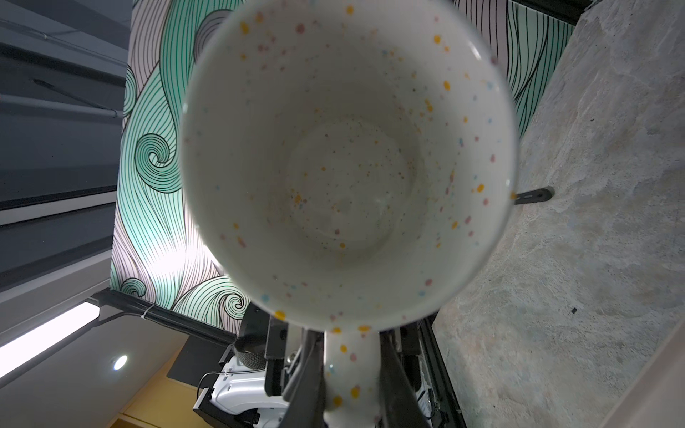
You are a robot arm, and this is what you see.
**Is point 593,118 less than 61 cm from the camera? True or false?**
True.

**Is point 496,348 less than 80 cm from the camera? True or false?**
True.

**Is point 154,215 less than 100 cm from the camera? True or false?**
True.

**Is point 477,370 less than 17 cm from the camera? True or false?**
False.

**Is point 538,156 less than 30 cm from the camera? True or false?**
False.

